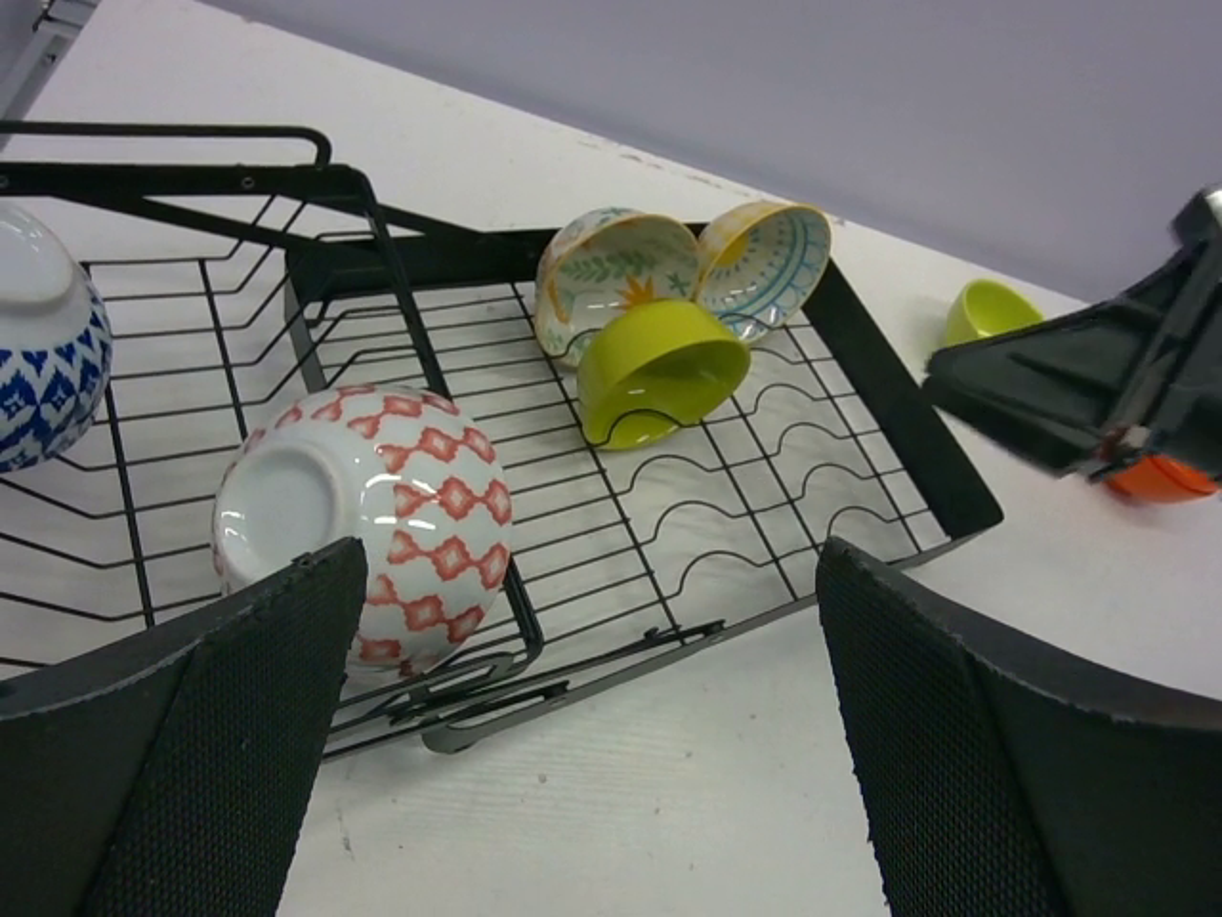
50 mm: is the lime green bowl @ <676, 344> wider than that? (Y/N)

Y.

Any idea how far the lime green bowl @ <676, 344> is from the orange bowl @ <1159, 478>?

503 mm.

